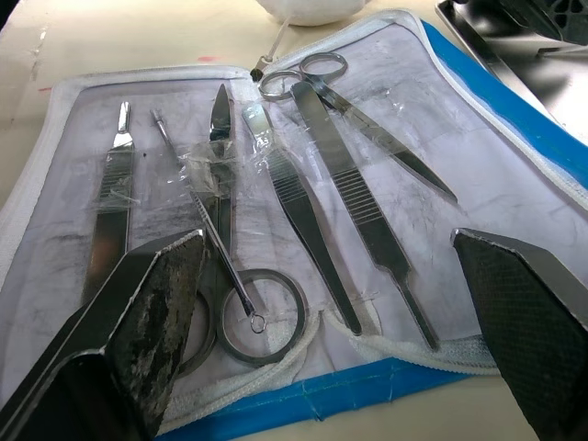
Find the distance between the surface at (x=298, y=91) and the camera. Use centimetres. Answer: It's about 15.9 cm away.
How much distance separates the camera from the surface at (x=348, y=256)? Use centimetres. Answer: Looks like 10.5 cm.
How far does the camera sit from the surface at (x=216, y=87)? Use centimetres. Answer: About 16.7 cm from the camera.
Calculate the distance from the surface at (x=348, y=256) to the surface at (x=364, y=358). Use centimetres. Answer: My estimate is 2.9 cm.
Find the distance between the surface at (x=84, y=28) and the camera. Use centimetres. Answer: Approximately 24.0 cm.
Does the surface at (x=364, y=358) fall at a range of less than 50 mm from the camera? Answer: no
